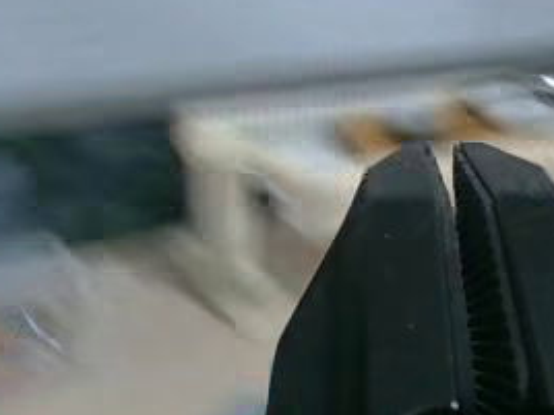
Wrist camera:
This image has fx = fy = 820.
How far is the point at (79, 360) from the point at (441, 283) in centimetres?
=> 44.5 centimetres.
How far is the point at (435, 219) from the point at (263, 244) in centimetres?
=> 46.1 centimetres.
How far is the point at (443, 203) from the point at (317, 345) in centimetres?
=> 2.0 centimetres.
